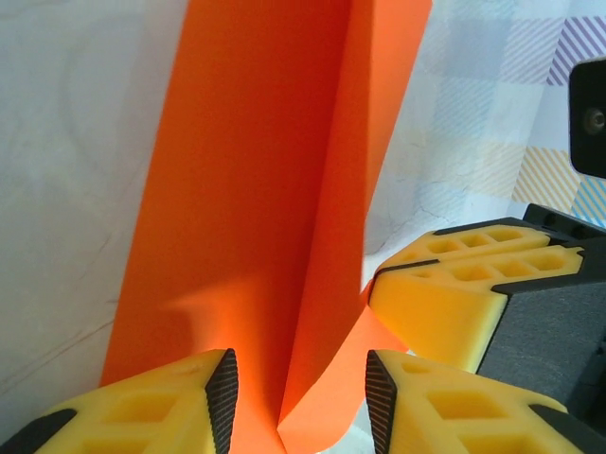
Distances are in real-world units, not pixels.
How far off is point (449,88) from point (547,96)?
44.7cm

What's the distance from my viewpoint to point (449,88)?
19.2cm

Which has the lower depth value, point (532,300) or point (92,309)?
point (92,309)

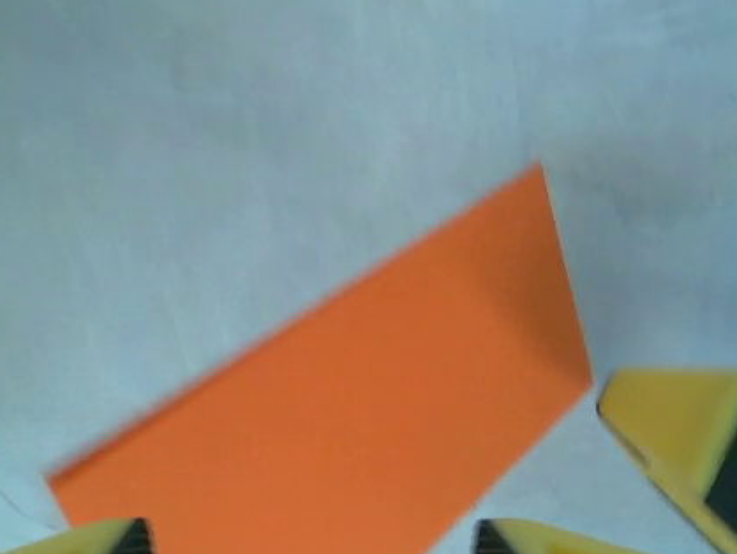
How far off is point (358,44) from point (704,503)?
15.0cm

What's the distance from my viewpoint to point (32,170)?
14.1cm

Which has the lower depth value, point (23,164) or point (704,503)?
point (23,164)

